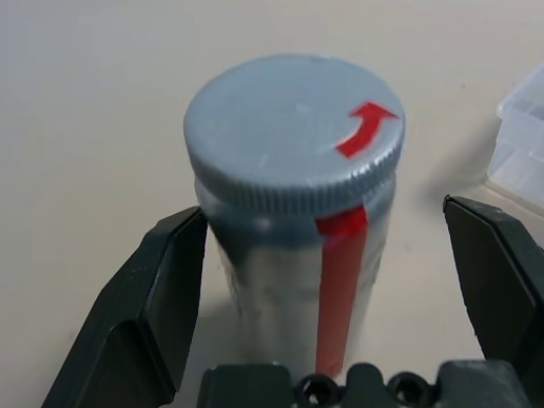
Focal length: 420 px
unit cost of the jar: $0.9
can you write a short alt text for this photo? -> a lidded jar with red markings stands on a pale surface between black gripper fingers.
What distance is point (297, 130) from the camera at? A rough figure will do. Tell me briefly. -> 10cm, roughly.
How far away from the viewer does point (136, 277) sit? A rough figure will do. Tell me briefly. -> It's roughly 9cm from the lens.
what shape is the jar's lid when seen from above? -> the lid is round, like a flat disc.
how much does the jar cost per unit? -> $0.9 per unit
how far away is point (230, 86) from the camera in this shot
A rough figure will do. Tell me briefly. -> Depth: 11cm.
Looking at this photo, what's the depth of the red arrow near (362, 136)? A rough figure will do. Tell me briefly. -> Roughly 9cm from the viewpoint.
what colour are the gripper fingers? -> the gripper fingers are black.
